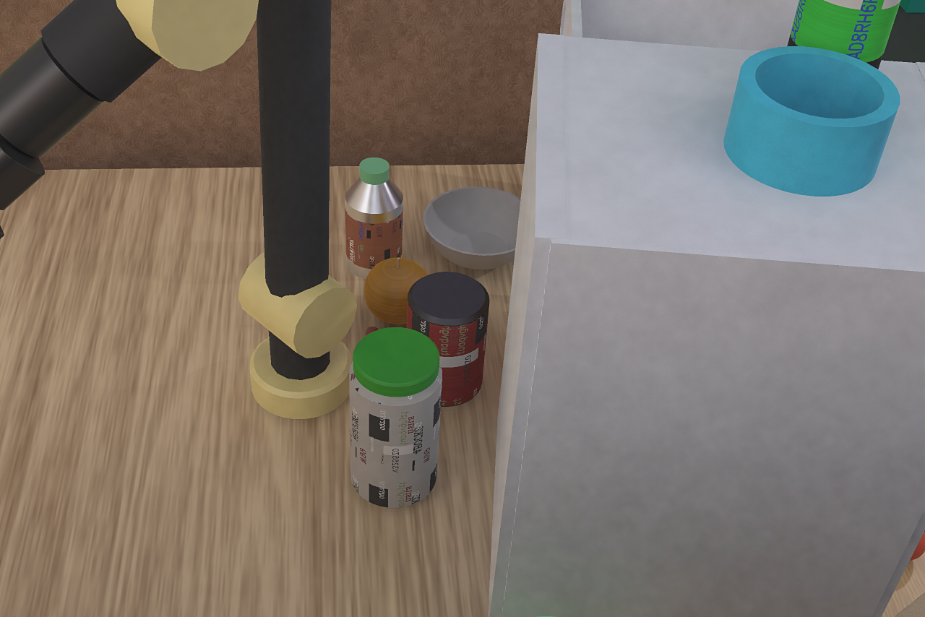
real distance the bowl @ (474, 226) to the surface at (914, 2): 2.382 m
measured depth of the surface at (508, 576): 0.837 m
the jar @ (394, 416) camera distance: 0.910 m
camera range to the can @ (452, 329): 1.016 m
the bottle @ (373, 218)-to-surface at (914, 2) depth gap: 2.015 m
camera-to-surface at (865, 228) distance: 0.663 m
